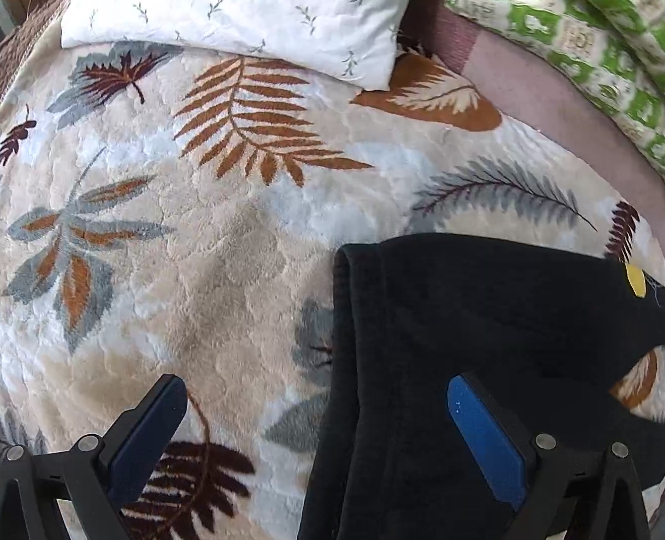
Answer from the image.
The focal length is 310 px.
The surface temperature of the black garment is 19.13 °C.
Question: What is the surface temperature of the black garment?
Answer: 19.13 °C

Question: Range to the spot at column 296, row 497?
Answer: around 148 mm

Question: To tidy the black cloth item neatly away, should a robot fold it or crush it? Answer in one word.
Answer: Fold

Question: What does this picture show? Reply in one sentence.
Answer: A gripper with blue pads is held above a bed with a leaf-print cover, on which a black garment lies near patterned fabric and a white pillow.

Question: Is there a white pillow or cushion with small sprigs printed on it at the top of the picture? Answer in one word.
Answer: Yes

